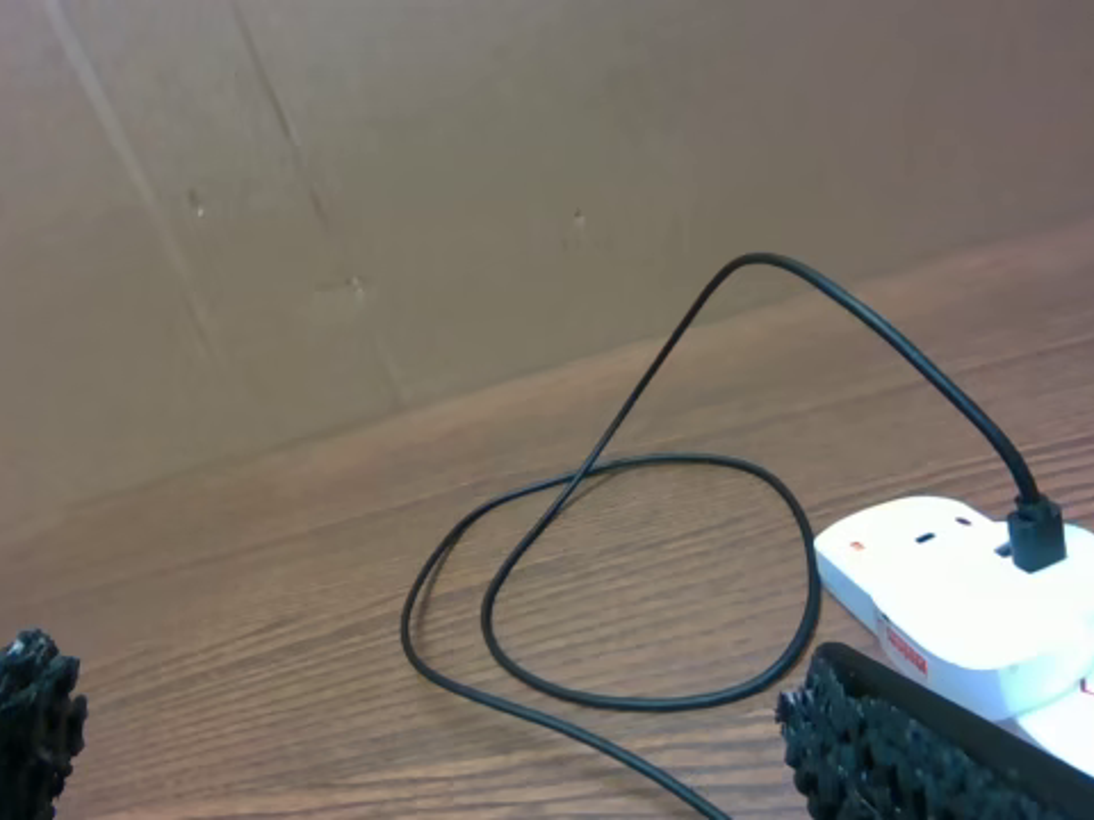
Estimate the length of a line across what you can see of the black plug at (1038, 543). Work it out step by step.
Actual size ≈ 2.1 cm
Opposite edges: (1032, 501), (1042, 568)
Size in the image = √((1042 − 1032)² + (568 − 501)²) = 68 px
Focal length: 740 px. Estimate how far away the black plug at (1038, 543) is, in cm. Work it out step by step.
Depth = focal length × actual size ÷ size in the image = 740 × 2.1 ÷ 68 = 22.9 cm
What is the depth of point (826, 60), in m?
0.509
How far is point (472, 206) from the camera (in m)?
0.582
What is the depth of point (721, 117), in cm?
53.3
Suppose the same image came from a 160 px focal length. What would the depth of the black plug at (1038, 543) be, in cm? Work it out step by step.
Depth = focal length × actual size ÷ size in the image = 160 × 2.1 ÷ 68 = 4.9 cm
